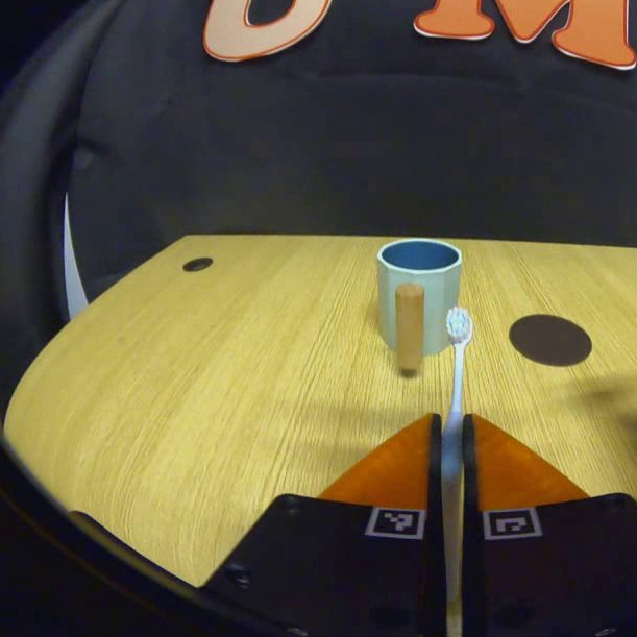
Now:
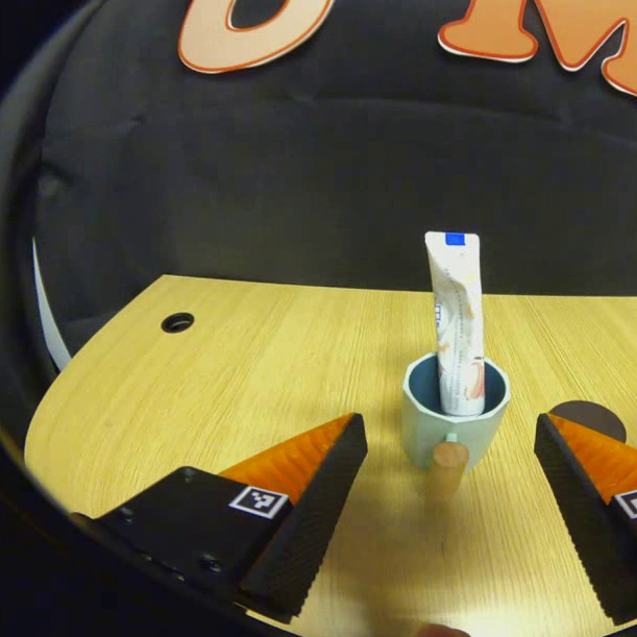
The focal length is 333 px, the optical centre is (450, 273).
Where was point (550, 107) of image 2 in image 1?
[511, 73]
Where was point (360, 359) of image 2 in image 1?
[351, 282]
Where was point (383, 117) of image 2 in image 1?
[373, 89]
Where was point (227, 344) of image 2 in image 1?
[239, 276]
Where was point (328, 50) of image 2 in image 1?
[329, 38]
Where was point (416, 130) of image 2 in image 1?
[400, 98]
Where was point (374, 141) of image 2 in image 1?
[367, 108]
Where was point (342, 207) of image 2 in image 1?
[342, 163]
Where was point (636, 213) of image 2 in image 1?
[602, 162]
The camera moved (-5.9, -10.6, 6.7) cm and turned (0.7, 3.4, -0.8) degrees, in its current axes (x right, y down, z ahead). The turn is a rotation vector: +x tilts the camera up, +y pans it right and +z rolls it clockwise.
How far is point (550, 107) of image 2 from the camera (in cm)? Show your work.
Same point in image 1: (511, 73)
Lens distortion: too large to triangulate
Estimated depth ≈ 38.0 cm
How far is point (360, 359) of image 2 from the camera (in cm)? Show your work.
Same point in image 1: (351, 282)
Lens distortion: too large to triangulate
Estimated depth ≈ 40.1 cm
